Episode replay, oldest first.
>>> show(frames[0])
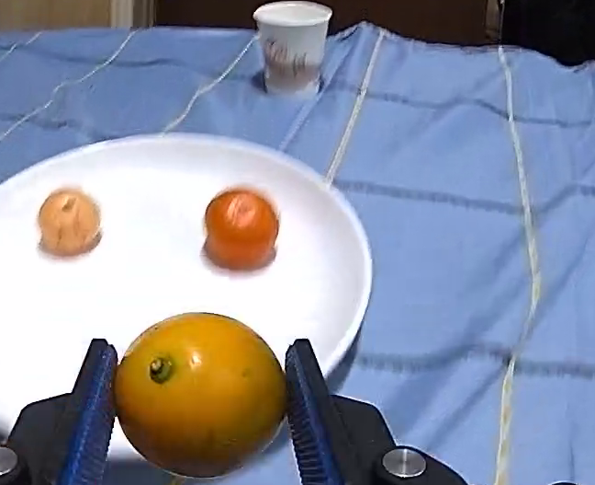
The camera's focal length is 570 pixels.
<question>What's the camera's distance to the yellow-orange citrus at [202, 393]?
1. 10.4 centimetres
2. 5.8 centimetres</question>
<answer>1</answer>
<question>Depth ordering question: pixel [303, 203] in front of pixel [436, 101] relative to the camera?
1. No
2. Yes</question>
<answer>2</answer>
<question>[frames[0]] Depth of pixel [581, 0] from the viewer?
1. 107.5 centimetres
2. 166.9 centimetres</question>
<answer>1</answer>
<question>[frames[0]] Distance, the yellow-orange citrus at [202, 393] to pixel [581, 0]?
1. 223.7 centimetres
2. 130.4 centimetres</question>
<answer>2</answer>
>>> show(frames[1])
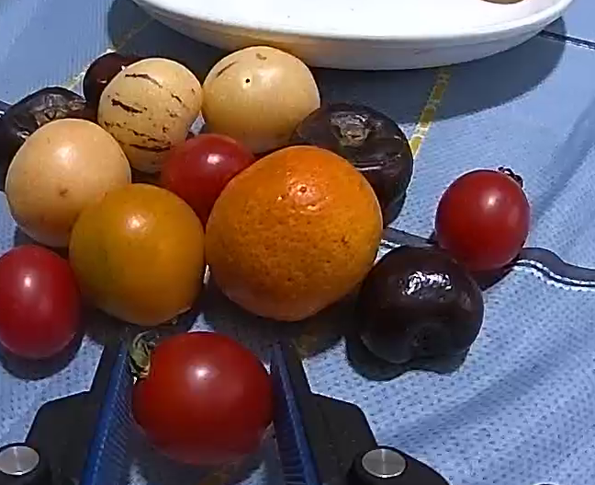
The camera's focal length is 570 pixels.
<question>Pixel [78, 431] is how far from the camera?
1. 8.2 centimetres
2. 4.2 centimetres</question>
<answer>1</answer>
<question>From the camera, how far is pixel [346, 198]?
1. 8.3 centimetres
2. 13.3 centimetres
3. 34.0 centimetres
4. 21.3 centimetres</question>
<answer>2</answer>
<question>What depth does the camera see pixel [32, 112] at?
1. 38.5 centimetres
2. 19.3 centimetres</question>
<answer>2</answer>
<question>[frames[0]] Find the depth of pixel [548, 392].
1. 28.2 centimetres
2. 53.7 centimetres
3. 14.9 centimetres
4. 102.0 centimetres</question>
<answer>1</answer>
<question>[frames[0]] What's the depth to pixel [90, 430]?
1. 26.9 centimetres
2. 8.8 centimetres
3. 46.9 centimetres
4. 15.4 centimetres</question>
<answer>2</answer>
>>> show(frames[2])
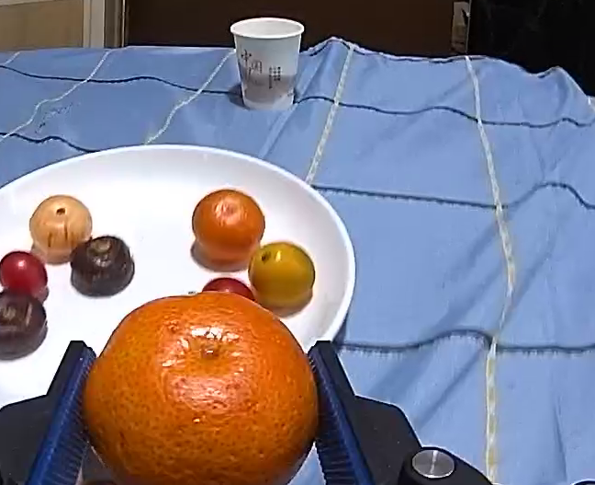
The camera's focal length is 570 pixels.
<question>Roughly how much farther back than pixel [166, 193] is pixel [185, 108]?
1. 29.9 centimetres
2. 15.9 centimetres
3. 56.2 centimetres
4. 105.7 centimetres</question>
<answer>2</answer>
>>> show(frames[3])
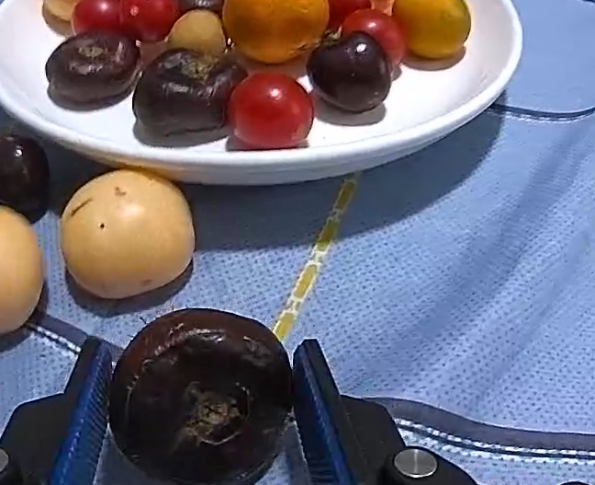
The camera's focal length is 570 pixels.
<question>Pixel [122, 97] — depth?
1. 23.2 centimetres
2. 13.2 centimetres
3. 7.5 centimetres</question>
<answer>1</answer>
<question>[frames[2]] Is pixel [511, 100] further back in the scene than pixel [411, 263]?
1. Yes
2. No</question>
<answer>1</answer>
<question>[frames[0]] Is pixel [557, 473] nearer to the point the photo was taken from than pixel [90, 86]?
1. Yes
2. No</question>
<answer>1</answer>
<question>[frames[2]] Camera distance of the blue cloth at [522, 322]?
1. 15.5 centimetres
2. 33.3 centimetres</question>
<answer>2</answer>
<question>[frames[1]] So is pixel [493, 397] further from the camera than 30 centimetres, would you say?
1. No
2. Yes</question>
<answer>1</answer>
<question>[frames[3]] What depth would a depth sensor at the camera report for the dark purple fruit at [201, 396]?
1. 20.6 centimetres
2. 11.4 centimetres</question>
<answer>2</answer>
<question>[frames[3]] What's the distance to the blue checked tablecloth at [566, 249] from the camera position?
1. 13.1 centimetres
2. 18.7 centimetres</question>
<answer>2</answer>
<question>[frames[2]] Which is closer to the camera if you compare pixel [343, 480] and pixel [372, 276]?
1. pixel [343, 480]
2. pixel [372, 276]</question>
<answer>1</answer>
